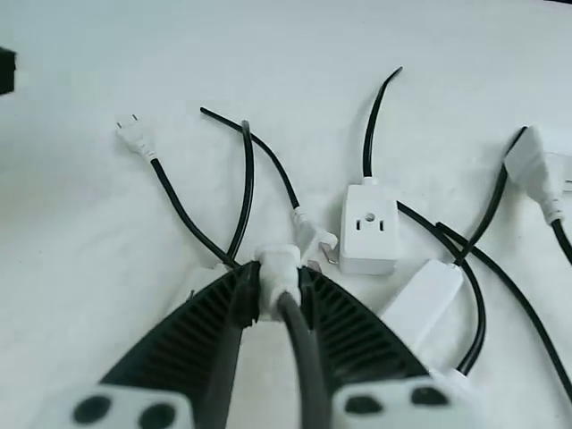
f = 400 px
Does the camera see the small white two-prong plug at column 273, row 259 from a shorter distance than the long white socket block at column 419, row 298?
yes
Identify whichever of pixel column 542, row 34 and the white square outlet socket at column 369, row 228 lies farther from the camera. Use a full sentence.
In terms of distance to the camera, between pixel column 542, row 34 and the white square outlet socket at column 369, row 228 the larger belongs to pixel column 542, row 34.
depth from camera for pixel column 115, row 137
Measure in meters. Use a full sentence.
The estimated depth of pixel column 115, row 137 from the camera is 0.316 metres.
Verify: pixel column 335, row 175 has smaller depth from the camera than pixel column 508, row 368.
no
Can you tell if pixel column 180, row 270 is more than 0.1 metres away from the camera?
yes
